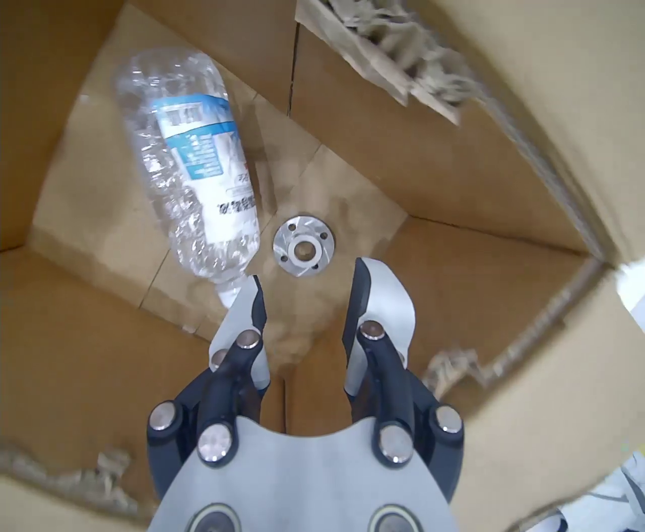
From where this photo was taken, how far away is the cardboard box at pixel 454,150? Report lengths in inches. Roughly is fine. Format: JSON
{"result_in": 4}
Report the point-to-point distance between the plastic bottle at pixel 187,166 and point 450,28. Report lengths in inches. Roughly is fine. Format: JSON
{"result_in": 6}
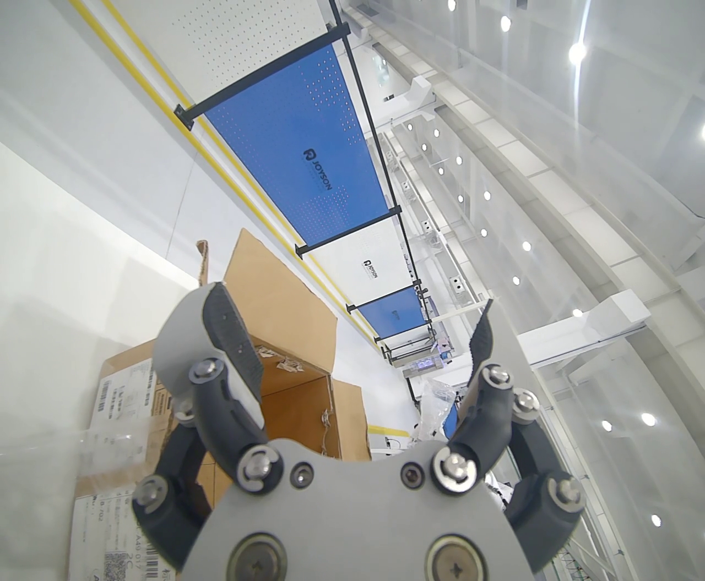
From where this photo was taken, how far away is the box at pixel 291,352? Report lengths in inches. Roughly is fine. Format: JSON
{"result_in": 16}
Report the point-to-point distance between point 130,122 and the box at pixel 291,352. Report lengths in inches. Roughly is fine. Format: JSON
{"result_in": 64}
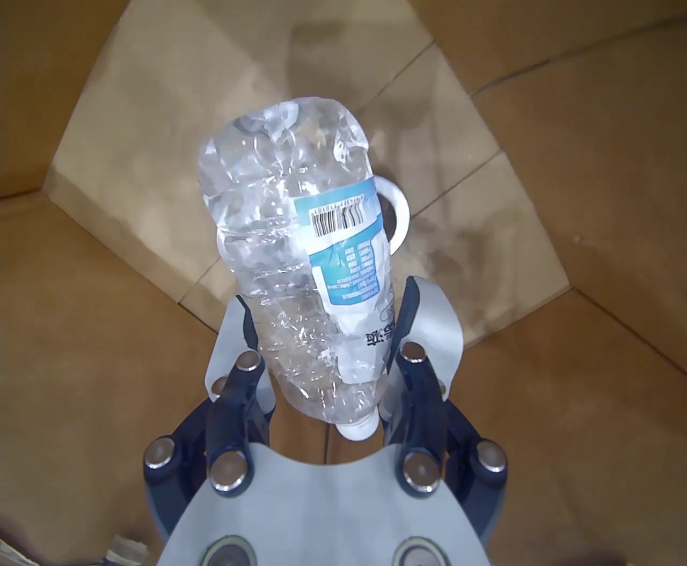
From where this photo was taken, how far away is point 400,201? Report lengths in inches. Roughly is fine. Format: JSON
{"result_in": 6}
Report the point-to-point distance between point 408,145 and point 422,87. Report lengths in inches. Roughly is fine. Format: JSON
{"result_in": 1}
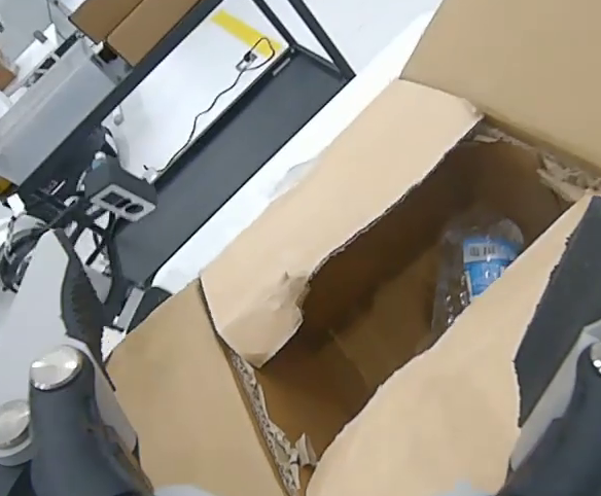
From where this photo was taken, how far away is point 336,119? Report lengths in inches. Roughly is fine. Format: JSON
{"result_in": 26}
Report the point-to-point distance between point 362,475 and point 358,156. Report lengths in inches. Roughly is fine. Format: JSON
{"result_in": 8}
